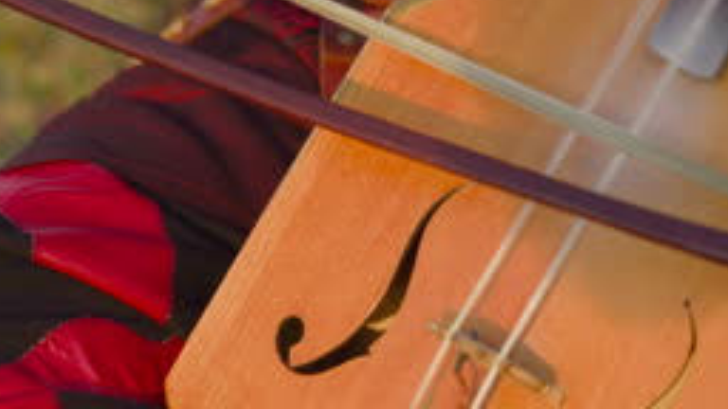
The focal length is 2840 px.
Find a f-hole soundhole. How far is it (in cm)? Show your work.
Location: (376, 313)
Opposite edges: (297, 373), (459, 188)
Apparent span = √((459 - 297)² + (373 - 188)²) = 246 px
Actual span ≈ 9.8 cm
Distance = focal length × actual span / apparent span = 2840 × 9.8 / 246 = 113.1 cm
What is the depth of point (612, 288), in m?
1.100
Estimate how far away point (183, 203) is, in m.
1.278
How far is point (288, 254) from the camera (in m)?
1.154
